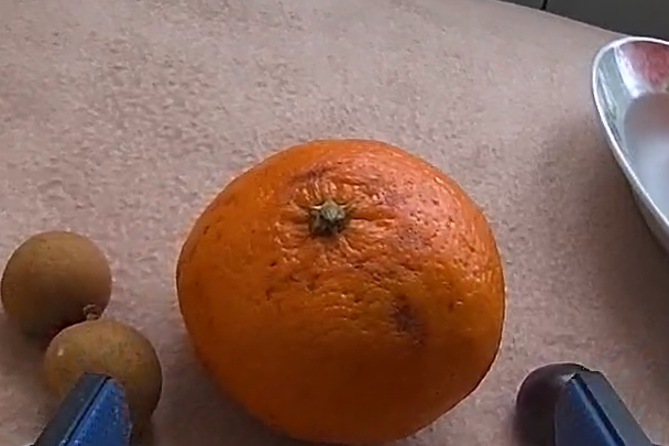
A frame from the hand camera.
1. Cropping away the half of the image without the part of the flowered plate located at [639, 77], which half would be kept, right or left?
right
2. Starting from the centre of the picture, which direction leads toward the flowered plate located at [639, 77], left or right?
right
